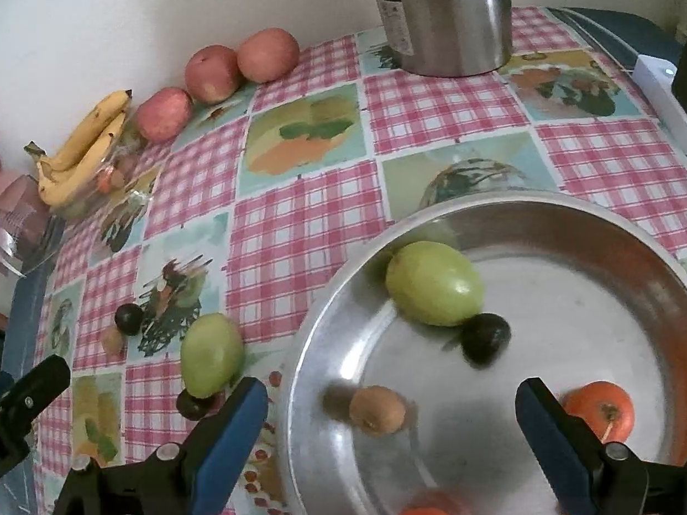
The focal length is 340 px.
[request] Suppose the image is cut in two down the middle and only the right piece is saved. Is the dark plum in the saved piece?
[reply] Yes
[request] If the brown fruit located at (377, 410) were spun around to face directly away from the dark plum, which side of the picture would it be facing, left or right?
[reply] Left
